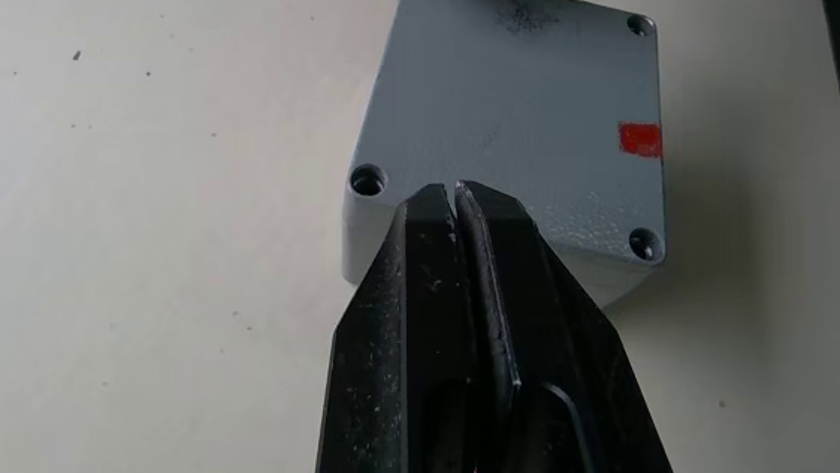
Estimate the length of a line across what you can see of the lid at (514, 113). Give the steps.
Physical span ≈ 7.0 cm
Edges: (377, 80), (660, 148)
Apparent span = √((660 − 377)² + (148 − 80)²) = 291 px
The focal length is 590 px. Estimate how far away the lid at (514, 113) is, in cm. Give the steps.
Distance from the camera = focal length × physical span ÷ apparent span = 590 × 7.0 ÷ 291 = 14.2 cm
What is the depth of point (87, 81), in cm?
20.0
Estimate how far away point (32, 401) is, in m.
0.151
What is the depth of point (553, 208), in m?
0.131
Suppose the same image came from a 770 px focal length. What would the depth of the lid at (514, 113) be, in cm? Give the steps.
Distance from the camera = focal length × physical span ÷ apparent span = 770 × 7.0 ÷ 291 = 18.5 cm
